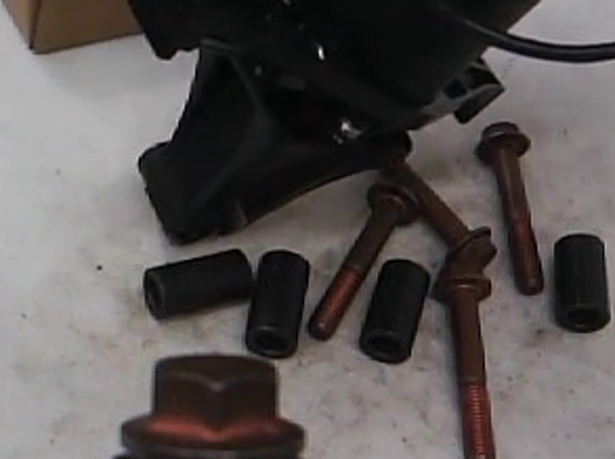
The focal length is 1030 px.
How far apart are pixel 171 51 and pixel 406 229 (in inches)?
6.00

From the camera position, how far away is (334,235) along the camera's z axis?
383mm

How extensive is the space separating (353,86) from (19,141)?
135mm

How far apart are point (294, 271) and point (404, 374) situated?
5.1cm

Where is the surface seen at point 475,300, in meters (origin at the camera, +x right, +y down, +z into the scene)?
(0.058, 0.025, 0.370)

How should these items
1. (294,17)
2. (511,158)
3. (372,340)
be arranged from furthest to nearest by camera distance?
(511,158)
(372,340)
(294,17)

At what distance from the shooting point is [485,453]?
33.7 centimetres

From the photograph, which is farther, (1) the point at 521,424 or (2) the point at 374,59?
(1) the point at 521,424

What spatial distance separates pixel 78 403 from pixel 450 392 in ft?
0.41

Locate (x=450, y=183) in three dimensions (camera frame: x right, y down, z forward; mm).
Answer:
(56, -18, 418)

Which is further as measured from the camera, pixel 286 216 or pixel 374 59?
pixel 286 216

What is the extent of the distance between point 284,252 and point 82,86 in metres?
0.11

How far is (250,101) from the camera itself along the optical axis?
0.31 m

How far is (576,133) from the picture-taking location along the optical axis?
45.9cm

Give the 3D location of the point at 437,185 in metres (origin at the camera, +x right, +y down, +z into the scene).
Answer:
(0.050, -0.017, 0.415)

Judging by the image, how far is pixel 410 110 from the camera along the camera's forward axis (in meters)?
0.31

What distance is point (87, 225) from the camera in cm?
35.2

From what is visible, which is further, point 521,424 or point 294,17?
point 521,424

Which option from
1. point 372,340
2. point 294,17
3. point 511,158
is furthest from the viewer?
point 511,158

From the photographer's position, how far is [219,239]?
0.36 meters

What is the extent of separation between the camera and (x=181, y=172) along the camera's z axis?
0.34m

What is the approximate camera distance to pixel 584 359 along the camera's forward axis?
382 millimetres
